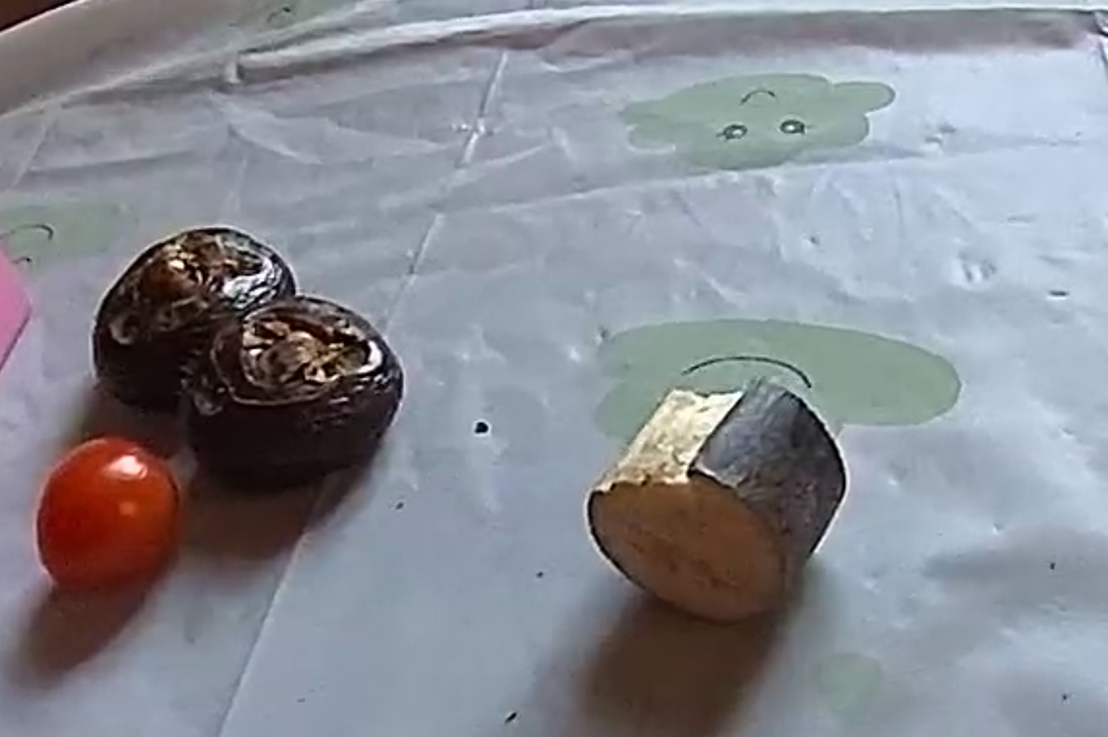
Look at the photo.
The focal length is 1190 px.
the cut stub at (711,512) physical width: 3 cm.
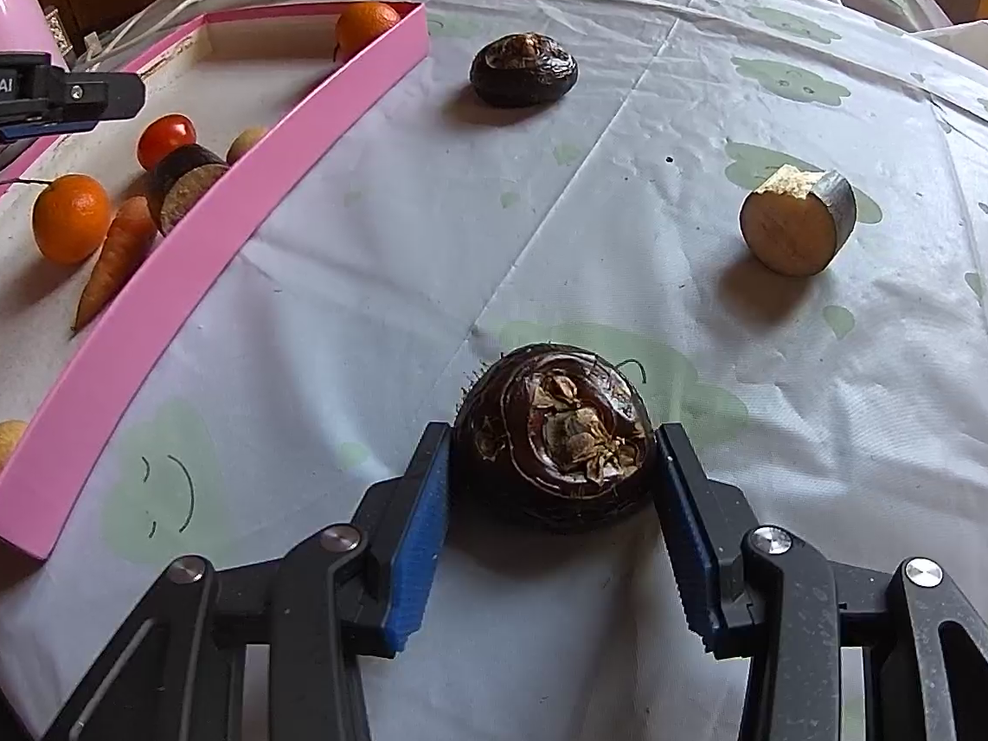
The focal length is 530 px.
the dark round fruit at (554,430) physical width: 4 cm.
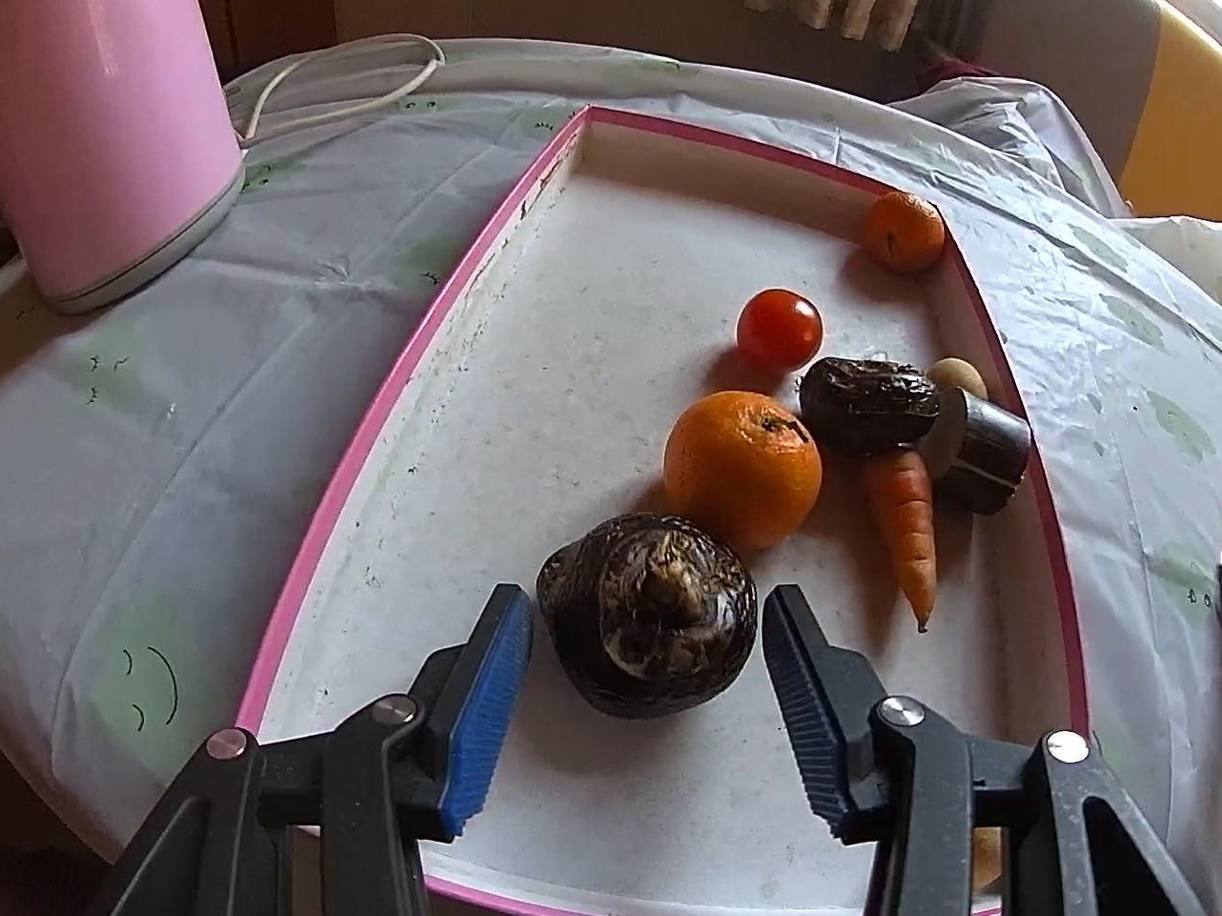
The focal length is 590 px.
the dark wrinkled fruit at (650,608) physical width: 4 cm.
